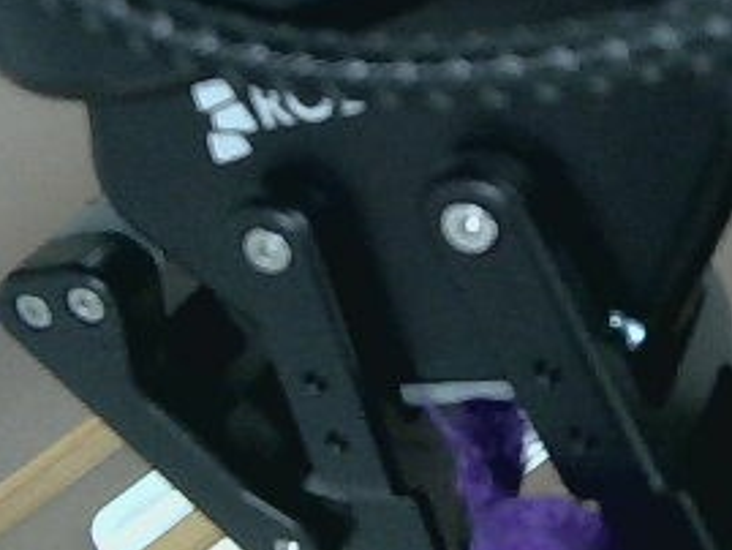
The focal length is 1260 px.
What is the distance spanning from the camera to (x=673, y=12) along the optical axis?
0.105 meters

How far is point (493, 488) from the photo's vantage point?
0.162 m

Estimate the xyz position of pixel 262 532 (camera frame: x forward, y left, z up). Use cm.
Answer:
(17.8, 1.4, -3.5)

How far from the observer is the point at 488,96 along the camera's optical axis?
110 mm

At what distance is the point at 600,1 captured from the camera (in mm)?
115

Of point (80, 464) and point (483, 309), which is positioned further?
point (80, 464)

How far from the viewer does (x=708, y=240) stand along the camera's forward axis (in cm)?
13.1

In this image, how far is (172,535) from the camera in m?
0.476

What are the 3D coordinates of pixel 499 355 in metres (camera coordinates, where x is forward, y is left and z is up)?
(0.140, -0.015, -0.009)

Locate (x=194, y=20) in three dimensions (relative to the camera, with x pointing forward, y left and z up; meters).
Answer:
(0.112, 0.015, 0.023)

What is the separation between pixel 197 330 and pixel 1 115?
1.906 feet

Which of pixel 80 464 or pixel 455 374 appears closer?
pixel 455 374

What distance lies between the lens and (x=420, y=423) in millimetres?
162

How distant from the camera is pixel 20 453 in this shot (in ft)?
2.060

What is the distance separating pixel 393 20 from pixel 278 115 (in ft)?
0.082

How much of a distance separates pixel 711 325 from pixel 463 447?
1.43 inches

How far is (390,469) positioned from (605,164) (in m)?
0.054

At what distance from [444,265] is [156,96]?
36 mm

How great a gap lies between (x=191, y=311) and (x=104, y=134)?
0.118 feet

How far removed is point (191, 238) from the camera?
151 millimetres
